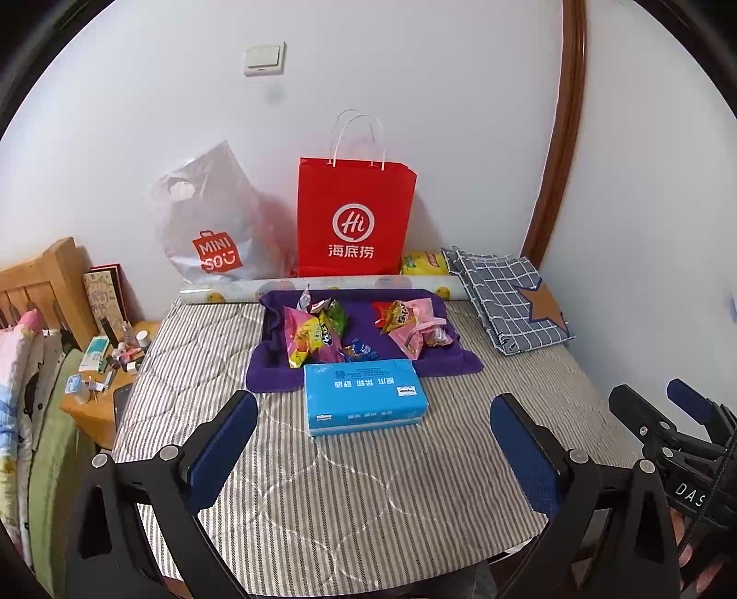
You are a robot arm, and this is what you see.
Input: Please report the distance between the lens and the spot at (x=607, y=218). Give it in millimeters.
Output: The depth is 503 millimeters.
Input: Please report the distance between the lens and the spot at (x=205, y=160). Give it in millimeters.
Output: The depth is 348 millimeters.
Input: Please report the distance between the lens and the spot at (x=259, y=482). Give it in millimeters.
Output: The depth is 281 millimeters.
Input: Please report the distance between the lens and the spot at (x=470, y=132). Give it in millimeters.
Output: The depth is 574 millimeters.
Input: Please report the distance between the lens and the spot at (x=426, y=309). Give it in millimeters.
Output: The depth is 476 millimeters.
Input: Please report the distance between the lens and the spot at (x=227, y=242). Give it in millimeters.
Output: The depth is 481 millimeters.
